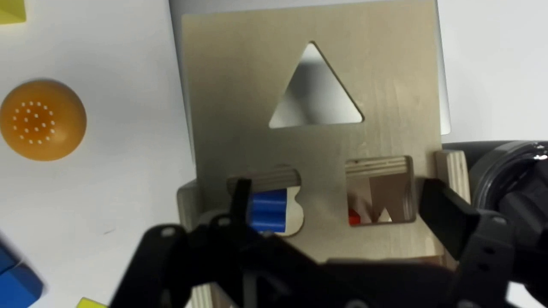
Camera-to-surface at (130,152) range? (in cm) No need to be exact.

28

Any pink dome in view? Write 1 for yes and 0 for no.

0

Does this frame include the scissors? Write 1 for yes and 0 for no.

0

Where in the image do you see the orange dome, and how far from the camera (in cm)?

(43,124), 26 cm

